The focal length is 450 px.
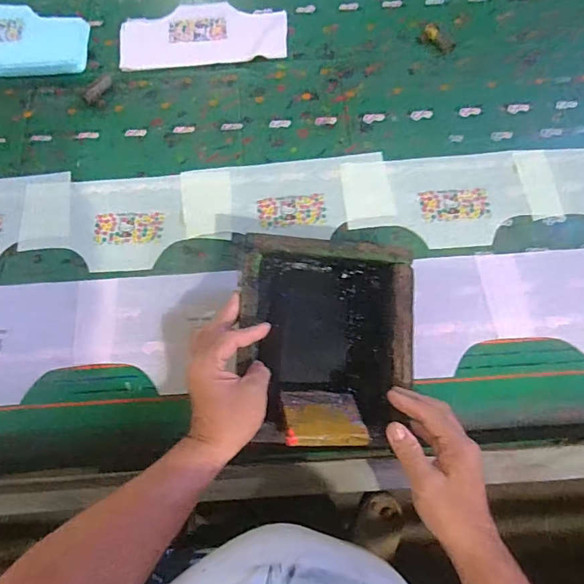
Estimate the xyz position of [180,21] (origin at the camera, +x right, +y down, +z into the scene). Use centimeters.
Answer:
(-20.5, -48.9, 82.2)

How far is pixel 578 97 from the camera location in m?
0.778

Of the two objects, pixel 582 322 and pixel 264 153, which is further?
pixel 264 153

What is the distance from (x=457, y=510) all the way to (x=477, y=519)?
0.021 metres

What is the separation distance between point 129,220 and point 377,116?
0.428m

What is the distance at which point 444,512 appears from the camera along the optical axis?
1.381 ft

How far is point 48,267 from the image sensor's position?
631 mm

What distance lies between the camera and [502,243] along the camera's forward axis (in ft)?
2.198

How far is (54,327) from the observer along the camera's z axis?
596mm

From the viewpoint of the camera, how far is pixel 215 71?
78.4 cm

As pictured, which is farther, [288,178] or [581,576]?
[581,576]

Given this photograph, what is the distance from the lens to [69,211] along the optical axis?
2.192ft

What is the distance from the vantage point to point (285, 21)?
0.835 m

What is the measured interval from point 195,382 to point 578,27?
89.7 cm

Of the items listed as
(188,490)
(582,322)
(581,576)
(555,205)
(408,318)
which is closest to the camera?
(188,490)

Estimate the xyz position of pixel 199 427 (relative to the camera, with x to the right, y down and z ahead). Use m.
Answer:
(-0.095, 0.139, 0.454)

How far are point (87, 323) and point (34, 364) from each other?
0.280 ft

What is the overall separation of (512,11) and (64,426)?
1.018 meters

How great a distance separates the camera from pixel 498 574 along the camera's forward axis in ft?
1.306

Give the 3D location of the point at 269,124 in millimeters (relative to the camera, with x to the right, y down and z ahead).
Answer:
(-38, -271, 743)

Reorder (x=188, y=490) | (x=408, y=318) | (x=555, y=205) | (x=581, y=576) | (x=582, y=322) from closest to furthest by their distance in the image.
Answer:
(x=188, y=490), (x=408, y=318), (x=582, y=322), (x=555, y=205), (x=581, y=576)

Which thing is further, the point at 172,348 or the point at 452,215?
the point at 452,215

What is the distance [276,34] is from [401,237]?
44.7 centimetres
